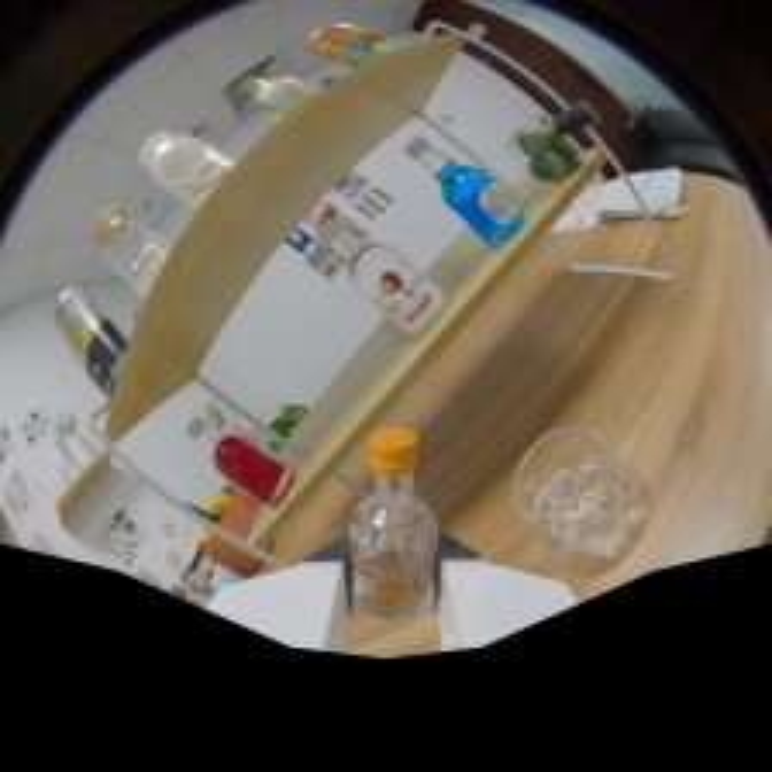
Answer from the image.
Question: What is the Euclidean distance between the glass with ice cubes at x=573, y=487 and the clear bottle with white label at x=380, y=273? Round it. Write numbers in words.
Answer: Nineteen centimetres

